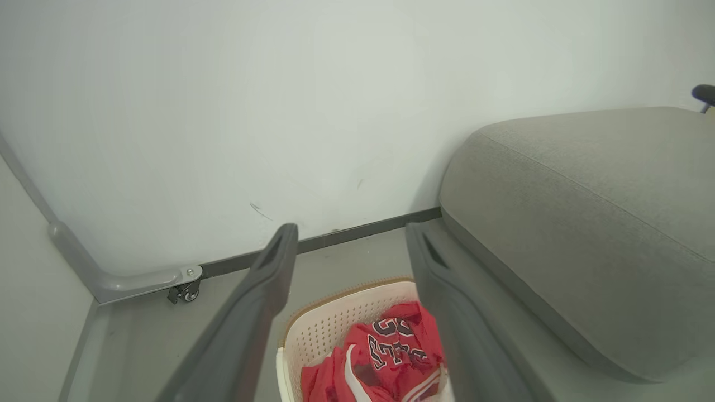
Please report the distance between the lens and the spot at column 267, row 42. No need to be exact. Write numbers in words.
forty-four centimetres

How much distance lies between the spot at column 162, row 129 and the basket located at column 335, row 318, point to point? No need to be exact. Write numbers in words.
forty-three centimetres

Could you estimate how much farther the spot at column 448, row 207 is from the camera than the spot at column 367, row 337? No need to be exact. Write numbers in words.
twenty-six centimetres

